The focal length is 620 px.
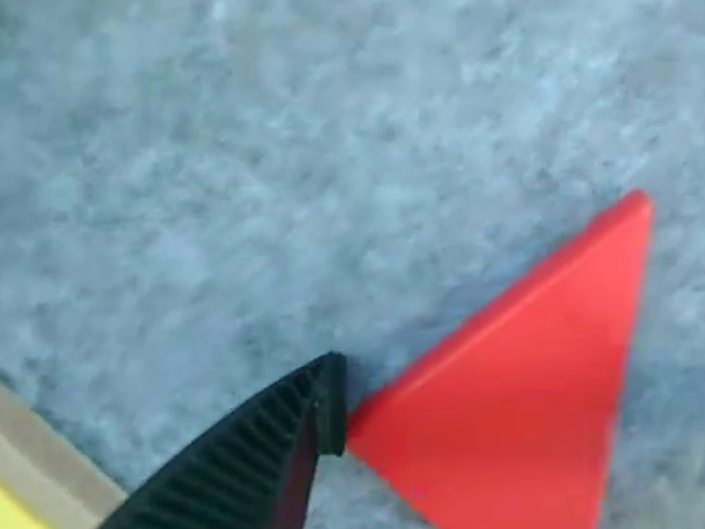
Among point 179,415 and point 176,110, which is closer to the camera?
point 176,110

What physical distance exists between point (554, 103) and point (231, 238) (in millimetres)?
59

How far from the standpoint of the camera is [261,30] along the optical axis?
96mm

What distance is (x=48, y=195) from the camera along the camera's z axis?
110 mm

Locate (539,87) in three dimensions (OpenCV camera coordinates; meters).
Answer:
(0.029, -0.028, 0.095)

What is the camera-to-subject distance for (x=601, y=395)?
4.14 inches

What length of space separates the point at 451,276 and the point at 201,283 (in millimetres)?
45

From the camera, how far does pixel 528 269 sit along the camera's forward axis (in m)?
0.107

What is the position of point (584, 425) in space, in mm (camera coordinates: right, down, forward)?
(41, 28, 108)

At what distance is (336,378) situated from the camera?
0.363ft

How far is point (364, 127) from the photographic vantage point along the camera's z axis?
10.0 cm

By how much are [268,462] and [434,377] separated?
31 millimetres

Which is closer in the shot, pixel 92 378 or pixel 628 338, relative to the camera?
pixel 628 338

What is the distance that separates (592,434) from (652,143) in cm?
5.1

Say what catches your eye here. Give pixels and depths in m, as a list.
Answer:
- red triangle (532, 407): 0.107 m

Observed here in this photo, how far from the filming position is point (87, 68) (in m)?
0.101

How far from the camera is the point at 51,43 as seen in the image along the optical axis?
0.101 meters
